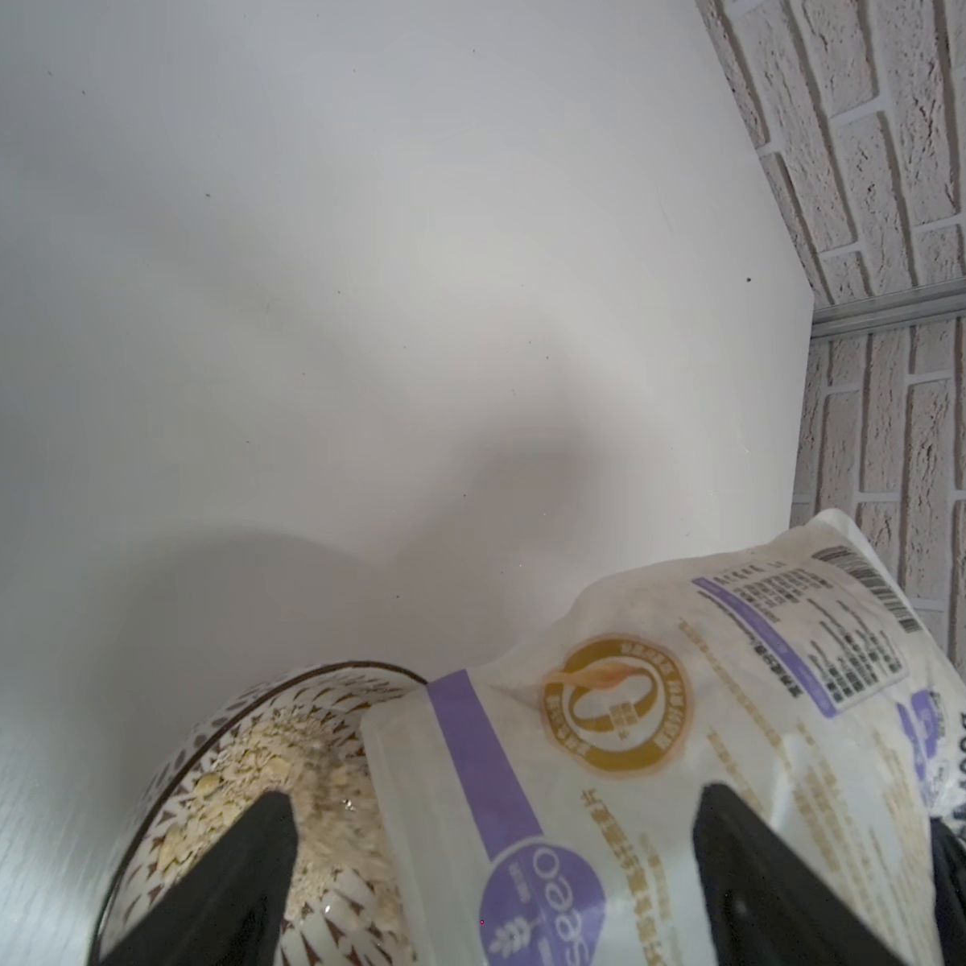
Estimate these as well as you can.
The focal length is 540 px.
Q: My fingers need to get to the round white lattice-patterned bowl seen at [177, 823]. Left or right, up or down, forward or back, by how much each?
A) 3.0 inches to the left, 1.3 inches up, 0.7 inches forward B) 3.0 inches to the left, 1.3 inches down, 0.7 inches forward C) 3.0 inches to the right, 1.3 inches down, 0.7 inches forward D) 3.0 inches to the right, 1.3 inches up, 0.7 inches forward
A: B
